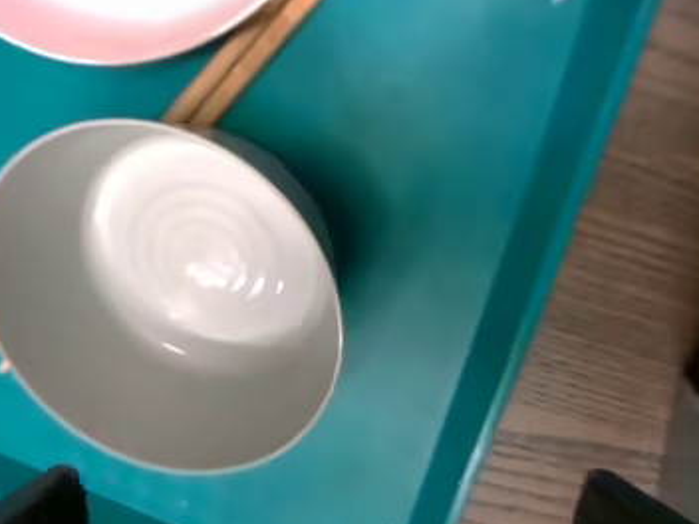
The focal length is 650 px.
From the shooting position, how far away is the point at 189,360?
9.43 inches

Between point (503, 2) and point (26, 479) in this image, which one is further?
point (26, 479)

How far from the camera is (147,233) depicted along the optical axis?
0.743 feet

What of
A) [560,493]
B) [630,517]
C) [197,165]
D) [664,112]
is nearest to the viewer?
[630,517]

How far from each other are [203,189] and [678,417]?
0.173 m

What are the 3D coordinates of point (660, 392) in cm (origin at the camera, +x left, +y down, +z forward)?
(-10.3, 4.3, 21.5)

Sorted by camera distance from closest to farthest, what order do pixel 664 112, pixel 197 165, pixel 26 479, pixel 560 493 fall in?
pixel 664 112 → pixel 197 165 → pixel 560 493 → pixel 26 479

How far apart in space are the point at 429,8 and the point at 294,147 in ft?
0.203

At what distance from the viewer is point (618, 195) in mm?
200

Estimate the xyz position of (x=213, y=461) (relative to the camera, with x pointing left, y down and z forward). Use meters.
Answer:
(0.045, 0.066, 0.211)

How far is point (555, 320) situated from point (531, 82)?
0.257ft

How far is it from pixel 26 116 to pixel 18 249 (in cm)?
6.7

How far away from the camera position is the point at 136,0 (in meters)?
0.213

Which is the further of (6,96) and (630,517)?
(6,96)

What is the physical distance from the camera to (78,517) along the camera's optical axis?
92 millimetres

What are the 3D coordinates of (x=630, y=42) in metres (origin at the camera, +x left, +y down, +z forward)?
(-0.074, -0.058, 0.172)

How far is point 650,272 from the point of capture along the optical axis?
20.4 cm

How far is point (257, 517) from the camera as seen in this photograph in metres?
0.276

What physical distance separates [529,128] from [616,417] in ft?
0.339

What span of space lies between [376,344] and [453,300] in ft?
0.110

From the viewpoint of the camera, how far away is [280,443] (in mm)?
201

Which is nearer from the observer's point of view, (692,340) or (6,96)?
(692,340)

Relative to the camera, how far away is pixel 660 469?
0.729ft
